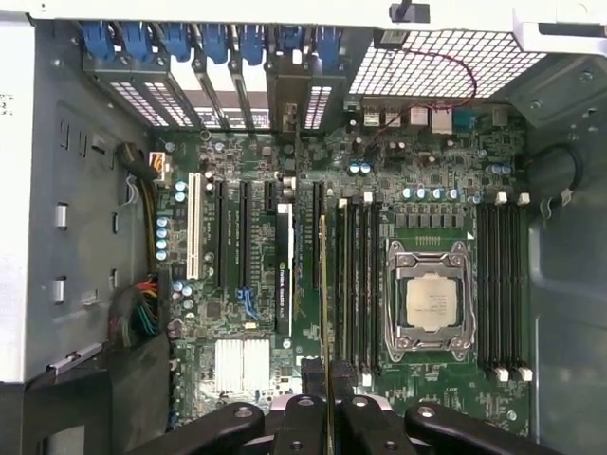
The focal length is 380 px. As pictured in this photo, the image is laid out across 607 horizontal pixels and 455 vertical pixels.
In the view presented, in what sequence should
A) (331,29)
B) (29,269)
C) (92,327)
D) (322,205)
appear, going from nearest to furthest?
(29,269) → (331,29) → (92,327) → (322,205)

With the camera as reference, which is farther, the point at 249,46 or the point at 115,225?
the point at 115,225

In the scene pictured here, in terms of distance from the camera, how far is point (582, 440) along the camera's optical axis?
0.272m

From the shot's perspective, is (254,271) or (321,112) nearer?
(321,112)

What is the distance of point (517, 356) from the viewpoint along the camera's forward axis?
1.051ft

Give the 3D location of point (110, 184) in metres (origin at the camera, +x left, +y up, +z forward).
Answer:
(0.127, 0.032, 0.246)

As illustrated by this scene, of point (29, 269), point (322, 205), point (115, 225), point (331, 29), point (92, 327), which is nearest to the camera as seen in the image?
point (29, 269)

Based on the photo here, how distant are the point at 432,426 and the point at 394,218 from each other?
0.766 feet

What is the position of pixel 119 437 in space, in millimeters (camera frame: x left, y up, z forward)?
(101, -113, 204)

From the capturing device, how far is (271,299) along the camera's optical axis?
1.028 ft

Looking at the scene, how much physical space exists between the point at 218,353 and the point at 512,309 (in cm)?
25.3

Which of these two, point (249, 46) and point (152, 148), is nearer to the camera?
point (249, 46)

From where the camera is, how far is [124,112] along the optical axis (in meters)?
0.263

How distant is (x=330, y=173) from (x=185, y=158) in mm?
124

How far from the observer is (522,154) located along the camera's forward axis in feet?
1.075

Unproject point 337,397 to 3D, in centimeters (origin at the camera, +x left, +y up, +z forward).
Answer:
(-1.2, -5.7, 12.8)

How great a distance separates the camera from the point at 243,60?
0.688 ft

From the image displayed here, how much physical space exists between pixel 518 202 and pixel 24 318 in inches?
13.72

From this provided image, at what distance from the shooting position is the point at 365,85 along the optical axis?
27.2cm

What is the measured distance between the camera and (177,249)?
31.0cm

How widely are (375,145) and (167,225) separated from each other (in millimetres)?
188

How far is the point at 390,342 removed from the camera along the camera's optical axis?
31.7 centimetres

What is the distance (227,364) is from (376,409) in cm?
21.4
